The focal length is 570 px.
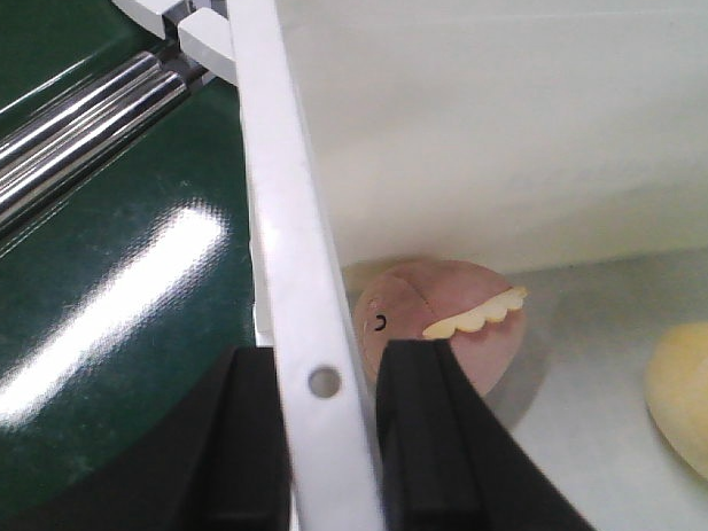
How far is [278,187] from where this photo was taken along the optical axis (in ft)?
0.38

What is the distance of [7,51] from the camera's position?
0.48m

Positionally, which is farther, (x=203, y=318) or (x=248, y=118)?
(x=203, y=318)

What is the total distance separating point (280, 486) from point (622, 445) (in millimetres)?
316

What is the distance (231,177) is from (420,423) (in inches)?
15.59

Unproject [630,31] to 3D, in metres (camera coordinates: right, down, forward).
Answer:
(0.104, -0.088, 0.214)

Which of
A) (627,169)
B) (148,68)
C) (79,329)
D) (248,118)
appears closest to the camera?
(248,118)

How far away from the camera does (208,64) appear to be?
1.591 ft

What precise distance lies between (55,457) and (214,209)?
19.8 centimetres

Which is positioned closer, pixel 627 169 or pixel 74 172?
pixel 627 169

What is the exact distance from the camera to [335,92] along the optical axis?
8.22 inches

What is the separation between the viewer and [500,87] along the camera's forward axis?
8.90 inches

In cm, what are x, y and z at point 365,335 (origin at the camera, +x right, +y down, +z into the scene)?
(0.6, 3.6, 29.2)

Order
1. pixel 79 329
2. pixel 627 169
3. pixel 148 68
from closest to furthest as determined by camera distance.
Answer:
pixel 627 169, pixel 79 329, pixel 148 68

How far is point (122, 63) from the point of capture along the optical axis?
0.49 meters

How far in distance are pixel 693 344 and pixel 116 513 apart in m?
0.34

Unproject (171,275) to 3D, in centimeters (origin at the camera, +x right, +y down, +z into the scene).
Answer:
(-13.3, 0.7, 41.0)

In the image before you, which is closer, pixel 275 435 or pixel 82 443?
pixel 275 435

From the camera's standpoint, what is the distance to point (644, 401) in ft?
1.16

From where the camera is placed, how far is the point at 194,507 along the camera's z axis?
7.0 centimetres

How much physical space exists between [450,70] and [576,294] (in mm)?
230

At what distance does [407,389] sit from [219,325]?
12.64 inches

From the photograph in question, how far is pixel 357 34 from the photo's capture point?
0.18 meters
